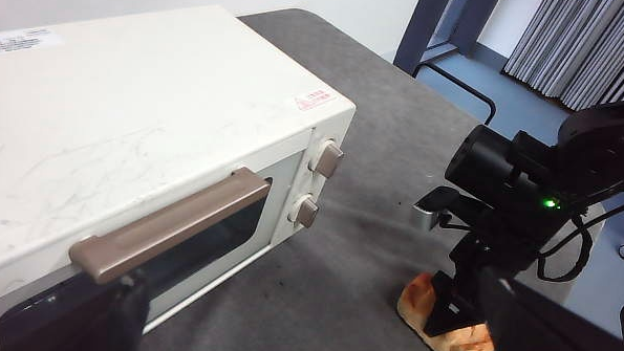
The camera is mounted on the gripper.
Q1. After going 20 centimetres forward, am I still short of the bread at 463,347? (yes/no)
A1. Yes

Q2. Relative to the gripper's current aim, how far over and up or down is the bread at 463,347 in cm? A rough figure will do. Say it as you would aloud.
A2. Right by fifteen centimetres; down by twenty-seven centimetres

Q3. What direction, left or right, puts the gripper in line with the brown handle at 106,257?
A3. Left

